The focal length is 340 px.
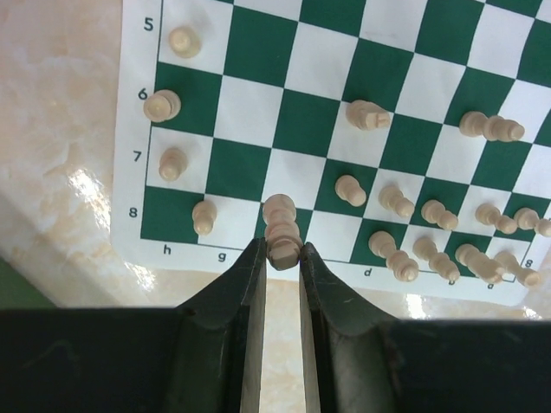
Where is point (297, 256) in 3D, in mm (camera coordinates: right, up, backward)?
(9, -21, -140)

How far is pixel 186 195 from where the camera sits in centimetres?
22.0

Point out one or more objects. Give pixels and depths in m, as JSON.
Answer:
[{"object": "board", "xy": [259, 37], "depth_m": 0.194}]

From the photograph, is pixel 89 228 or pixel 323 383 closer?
pixel 323 383

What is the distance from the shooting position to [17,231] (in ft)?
0.71

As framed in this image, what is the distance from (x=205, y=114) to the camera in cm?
20.4

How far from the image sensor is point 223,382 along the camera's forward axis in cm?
6.1

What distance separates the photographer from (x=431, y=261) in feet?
0.76

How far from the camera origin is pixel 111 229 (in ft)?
0.73

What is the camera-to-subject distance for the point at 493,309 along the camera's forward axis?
29.0 centimetres

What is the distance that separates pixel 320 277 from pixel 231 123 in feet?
0.45

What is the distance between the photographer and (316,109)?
212 mm

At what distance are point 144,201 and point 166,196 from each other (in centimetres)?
1.5

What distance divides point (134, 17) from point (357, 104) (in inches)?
5.28

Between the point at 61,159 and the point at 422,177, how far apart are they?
9.26 inches

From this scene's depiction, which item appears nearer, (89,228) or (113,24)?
(113,24)

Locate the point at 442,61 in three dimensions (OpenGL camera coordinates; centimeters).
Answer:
(10.5, 9.2, -21.0)

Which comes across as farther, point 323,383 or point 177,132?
point 177,132
